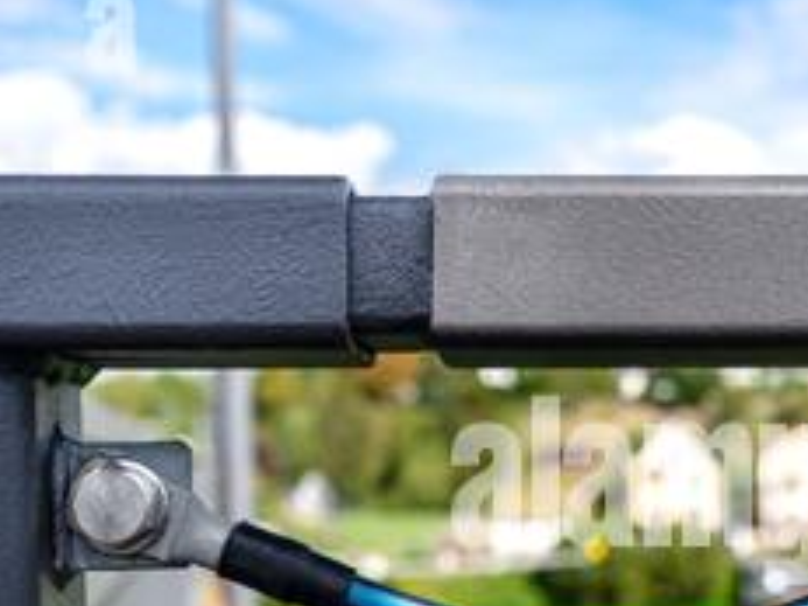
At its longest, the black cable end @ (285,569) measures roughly 3 centimeters.
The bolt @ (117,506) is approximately 2 centimeters in width.
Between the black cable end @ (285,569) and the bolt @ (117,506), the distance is 4 centimeters.
